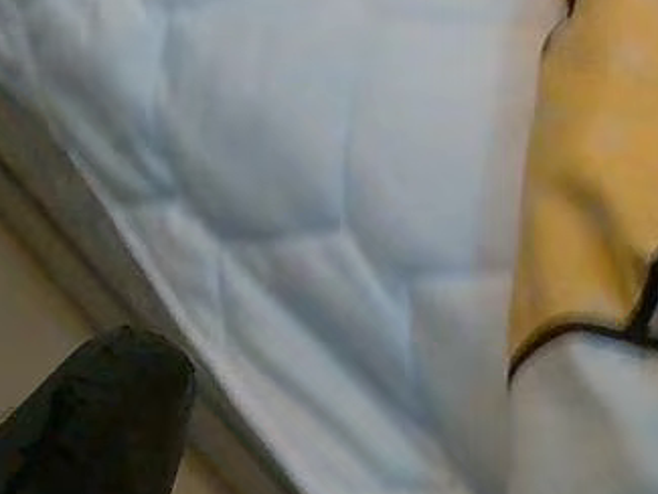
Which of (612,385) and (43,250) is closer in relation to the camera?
(612,385)

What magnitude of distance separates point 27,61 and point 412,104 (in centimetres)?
23.0

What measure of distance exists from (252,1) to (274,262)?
110 mm

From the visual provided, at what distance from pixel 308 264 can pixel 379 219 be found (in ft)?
0.13

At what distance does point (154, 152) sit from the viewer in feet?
1.22

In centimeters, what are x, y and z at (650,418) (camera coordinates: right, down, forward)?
(8.2, 4.3, 19.9)

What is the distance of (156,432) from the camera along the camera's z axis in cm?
9.0

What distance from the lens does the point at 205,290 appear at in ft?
1.20

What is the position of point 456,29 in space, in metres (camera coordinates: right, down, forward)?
(0.048, -0.080, 0.306)

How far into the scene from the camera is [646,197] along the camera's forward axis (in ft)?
0.70

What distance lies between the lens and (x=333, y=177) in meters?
0.30

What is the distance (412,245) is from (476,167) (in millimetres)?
34

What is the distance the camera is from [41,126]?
1.497ft

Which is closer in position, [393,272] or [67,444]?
[67,444]

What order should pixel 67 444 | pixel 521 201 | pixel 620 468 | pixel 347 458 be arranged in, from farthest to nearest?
pixel 347 458 → pixel 521 201 → pixel 620 468 → pixel 67 444

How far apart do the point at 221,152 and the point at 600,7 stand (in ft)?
0.52

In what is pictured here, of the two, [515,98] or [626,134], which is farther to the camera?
[515,98]

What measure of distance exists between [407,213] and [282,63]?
89mm

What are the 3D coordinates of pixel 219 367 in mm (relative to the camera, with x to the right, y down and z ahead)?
(-47, 52, 355)

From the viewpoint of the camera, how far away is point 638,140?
221 mm

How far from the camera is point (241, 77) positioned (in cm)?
33.8

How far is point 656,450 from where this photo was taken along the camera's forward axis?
19.6 cm

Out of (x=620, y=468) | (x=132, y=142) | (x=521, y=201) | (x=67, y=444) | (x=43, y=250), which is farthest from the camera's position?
(x=43, y=250)
